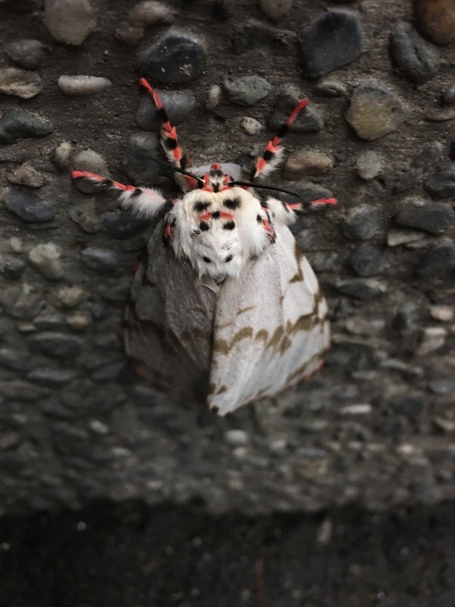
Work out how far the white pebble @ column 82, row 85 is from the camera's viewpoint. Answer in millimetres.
The depth of the white pebble @ column 82, row 85 is 106 millimetres.
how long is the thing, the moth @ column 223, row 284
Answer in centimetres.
Measured end to end, the moth @ column 223, row 284 is approximately 6.5 centimetres.
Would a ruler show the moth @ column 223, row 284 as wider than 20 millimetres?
yes
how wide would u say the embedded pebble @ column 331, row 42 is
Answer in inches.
Width-wise, the embedded pebble @ column 331, row 42 comes in at 0.5 inches.
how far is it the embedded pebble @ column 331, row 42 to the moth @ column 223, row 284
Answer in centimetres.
As the crow flies, the embedded pebble @ column 331, row 42 to the moth @ column 223, row 284 is 4.5 centimetres.
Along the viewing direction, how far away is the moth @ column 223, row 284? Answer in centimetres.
Looking through the camera, the moth @ column 223, row 284 is about 11.8 centimetres away.
